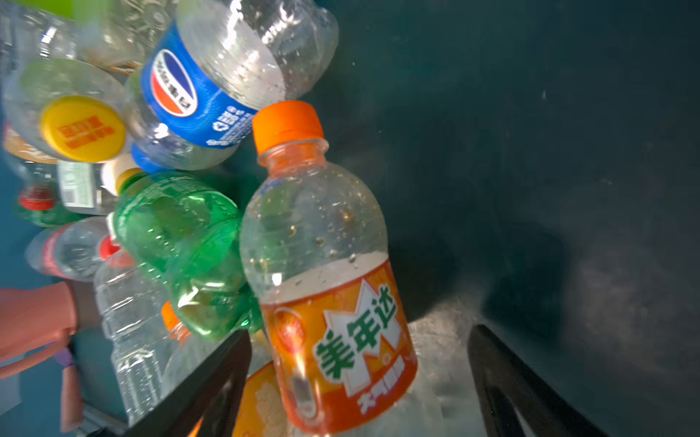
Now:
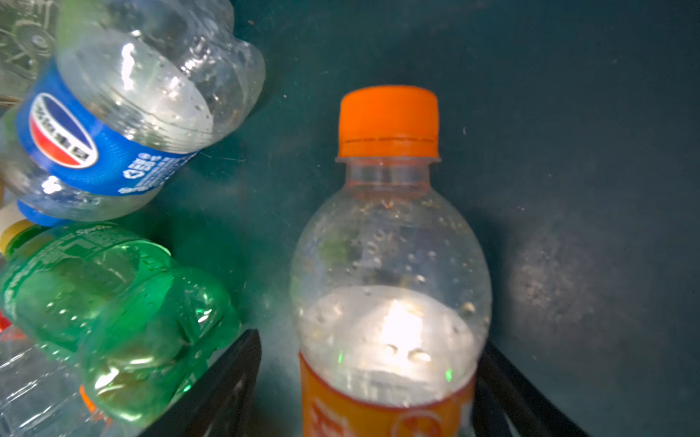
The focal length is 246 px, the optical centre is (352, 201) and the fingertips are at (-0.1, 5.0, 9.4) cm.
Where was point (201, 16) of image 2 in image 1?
out of view
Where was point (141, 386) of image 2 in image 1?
[213, 307]
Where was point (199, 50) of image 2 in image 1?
[287, 10]
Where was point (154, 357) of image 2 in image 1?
[225, 283]
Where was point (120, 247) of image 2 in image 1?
[201, 194]
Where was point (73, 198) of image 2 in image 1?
[174, 144]
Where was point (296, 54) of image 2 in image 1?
[368, 22]
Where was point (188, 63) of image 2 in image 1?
[277, 23]
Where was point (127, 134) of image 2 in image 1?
[222, 87]
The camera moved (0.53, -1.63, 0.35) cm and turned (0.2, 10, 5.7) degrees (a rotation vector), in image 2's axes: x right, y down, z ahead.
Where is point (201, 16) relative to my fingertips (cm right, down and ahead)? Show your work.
Same point in image 1: out of view, so can't triangulate
Depth by eye ≈ 9.5 cm
Right of the camera ≈ -5.8 cm
Down from the camera ≈ -6.7 cm
Offset = (right, down, depth) − fingertips = (-5.8, -6.7, 9.5) − (-0.1, 5.0, 9.4) = (-5.7, -11.7, 0.1) cm
Between the fingers? no
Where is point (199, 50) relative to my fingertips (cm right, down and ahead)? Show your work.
Same point in image 1: (287, 10)
Lens distortion: small, but non-square pixels can throw off triangulation
Depth by eye ≈ 9.1 cm
Right of the camera ≈ -5.7 cm
Down from the camera ≈ -5.3 cm
Offset = (right, down, depth) − fingertips = (-5.7, -5.3, 9.1) − (-0.1, 5.0, 9.4) = (-5.6, -10.3, -0.3) cm
Between the fingers? no
